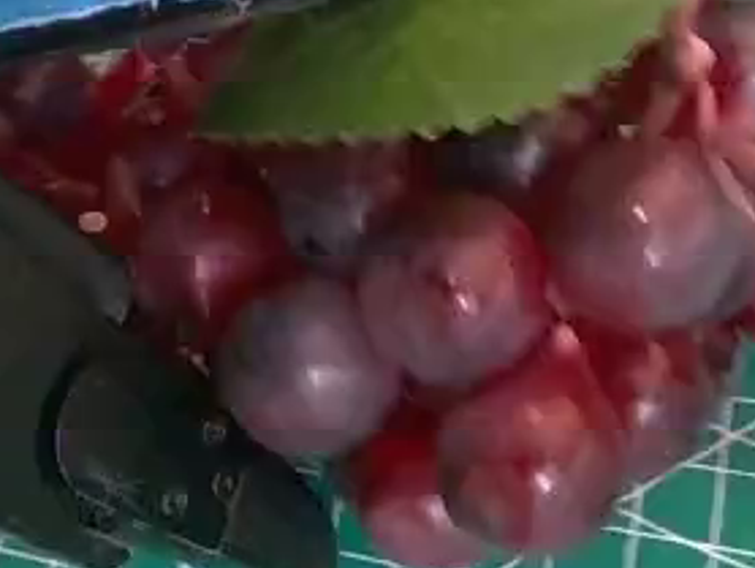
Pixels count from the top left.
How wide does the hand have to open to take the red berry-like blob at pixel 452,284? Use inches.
0.7 inches
